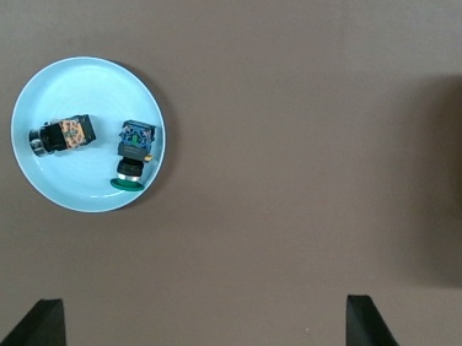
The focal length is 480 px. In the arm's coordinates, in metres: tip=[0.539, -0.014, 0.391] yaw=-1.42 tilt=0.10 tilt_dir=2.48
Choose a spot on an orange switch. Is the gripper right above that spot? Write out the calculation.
Orange switch: pixel (64, 135)
Where the gripper would land: (255, 125)
Gap right in the picture ≈ -0.218 m
Gap up in the picture ≈ -0.004 m
Picture right, in the arm's axes = (cos(yaw), sin(yaw)) = (cos(-1.42), sin(-1.42)) = (0.150, -0.989)
Picture up, in the arm's axes = (-sin(yaw), cos(yaw)) = (0.989, 0.150)
Move = gap right * picture right + gap up * picture up = -0.218 * (0.150, -0.989) + (-0.004) * (0.989, 0.150) = (-0.037, 0.215) m
New position = tip + move = (0.539, -0.014) + (-0.037, 0.215) = (0.502, 0.201) m
Length of the move = sqrt((-0.037)^2 + 0.215^2) = 0.218 m
Lined up (within 0.02 m)? 0.218 >= 0.02, so no
